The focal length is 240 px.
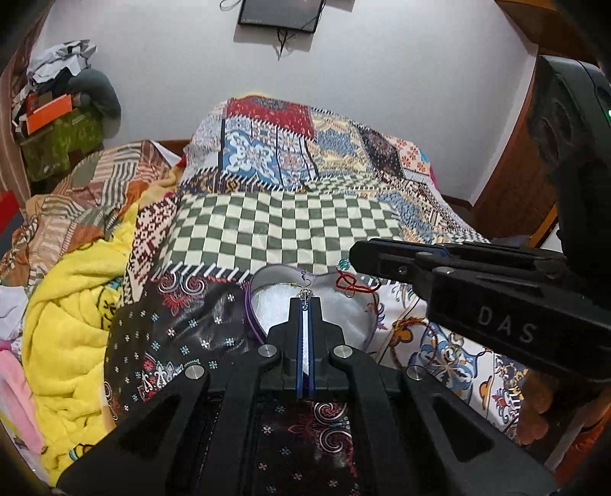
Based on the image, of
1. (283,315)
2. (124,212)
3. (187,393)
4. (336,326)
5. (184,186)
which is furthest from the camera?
(124,212)

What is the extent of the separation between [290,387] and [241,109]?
59.2 centimetres

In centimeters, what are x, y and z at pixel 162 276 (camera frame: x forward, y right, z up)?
(17.0, -12.2, -2.5)

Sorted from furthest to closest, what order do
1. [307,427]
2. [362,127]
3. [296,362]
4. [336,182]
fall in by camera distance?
[362,127] > [336,182] > [307,427] > [296,362]

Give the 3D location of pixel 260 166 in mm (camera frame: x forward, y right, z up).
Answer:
(426, -89, 151)

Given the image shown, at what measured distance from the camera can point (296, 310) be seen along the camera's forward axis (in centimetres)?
10.9

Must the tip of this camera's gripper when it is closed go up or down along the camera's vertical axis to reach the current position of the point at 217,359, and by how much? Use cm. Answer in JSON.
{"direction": "down", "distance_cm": 4.8}

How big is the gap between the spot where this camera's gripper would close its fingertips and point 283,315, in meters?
0.041

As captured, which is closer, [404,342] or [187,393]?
[187,393]

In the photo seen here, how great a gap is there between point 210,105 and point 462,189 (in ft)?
7.288

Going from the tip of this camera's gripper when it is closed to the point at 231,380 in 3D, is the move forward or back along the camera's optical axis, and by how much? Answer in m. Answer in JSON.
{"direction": "back", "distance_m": 0.069}

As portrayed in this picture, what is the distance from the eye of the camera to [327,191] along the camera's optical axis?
411mm

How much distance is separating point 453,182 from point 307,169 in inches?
75.59

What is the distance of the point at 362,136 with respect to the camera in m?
0.629

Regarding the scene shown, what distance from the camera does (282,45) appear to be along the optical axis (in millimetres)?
905

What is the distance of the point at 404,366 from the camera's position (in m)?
0.166

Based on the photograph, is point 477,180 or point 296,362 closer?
point 296,362

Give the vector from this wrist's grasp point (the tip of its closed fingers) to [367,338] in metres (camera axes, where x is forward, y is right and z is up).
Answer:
(0.036, 0.047, -0.036)

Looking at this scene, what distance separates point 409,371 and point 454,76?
1.868 meters

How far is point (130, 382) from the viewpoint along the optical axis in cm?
12.3

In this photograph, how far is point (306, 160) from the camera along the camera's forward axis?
0.514 metres

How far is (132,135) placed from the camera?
3.423ft

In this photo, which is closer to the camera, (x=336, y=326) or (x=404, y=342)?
(x=336, y=326)

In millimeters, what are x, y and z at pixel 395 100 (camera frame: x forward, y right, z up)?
(1222, 573, 935)

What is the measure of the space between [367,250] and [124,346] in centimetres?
21.1

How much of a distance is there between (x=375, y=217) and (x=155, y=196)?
375 millimetres

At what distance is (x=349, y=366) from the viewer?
7.1 centimetres
